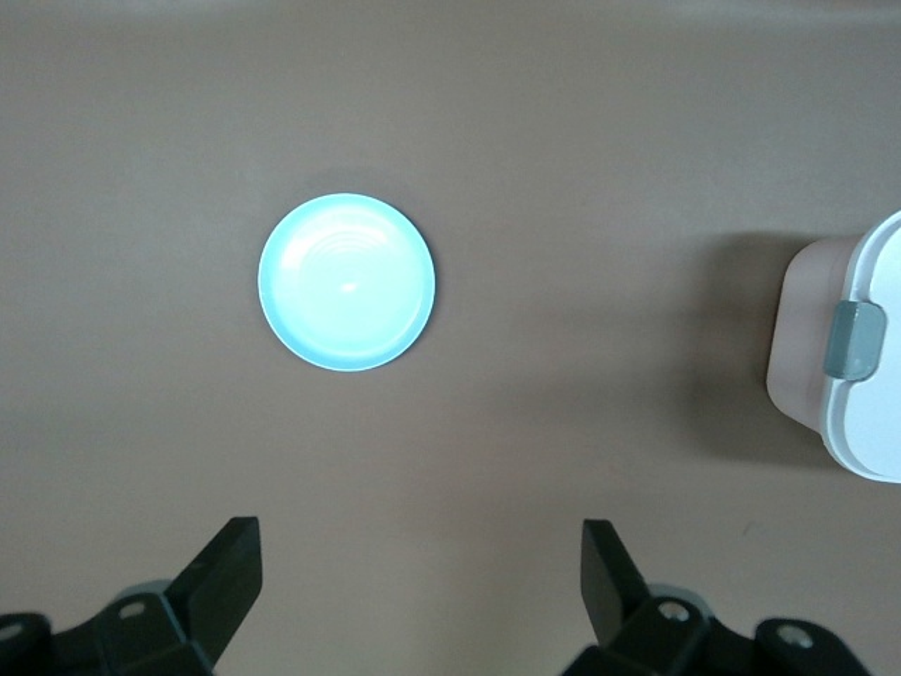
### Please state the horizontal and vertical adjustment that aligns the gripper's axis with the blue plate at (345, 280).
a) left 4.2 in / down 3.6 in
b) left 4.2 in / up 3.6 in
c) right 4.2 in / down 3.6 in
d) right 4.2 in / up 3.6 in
b

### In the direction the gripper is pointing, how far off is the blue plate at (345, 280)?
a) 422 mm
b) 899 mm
a

